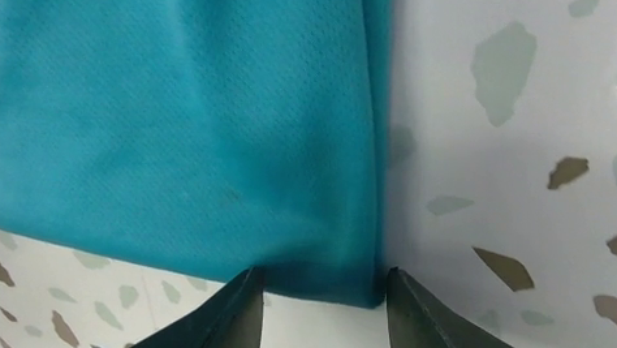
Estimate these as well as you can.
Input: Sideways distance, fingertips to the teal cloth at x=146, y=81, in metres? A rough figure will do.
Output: 0.05m to the left
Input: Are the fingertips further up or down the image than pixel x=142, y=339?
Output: Up
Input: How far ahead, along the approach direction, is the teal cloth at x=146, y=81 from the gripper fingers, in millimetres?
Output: Approx. 34mm
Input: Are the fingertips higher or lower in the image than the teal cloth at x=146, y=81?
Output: Lower
